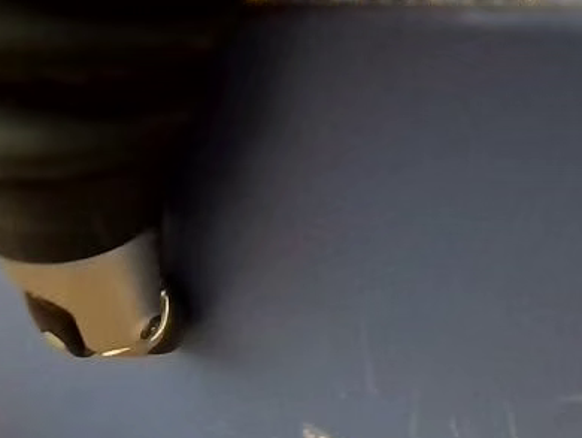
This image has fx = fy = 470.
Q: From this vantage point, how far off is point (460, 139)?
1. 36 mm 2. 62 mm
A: 2
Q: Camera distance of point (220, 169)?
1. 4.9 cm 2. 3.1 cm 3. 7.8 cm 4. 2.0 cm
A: 3
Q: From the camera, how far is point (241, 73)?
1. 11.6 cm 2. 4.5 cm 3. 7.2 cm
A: 3
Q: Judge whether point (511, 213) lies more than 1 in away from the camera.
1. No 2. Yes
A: 2
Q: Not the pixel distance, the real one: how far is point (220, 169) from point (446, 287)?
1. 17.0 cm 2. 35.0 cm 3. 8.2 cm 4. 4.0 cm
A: 4
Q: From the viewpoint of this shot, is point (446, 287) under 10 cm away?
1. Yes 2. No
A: 1
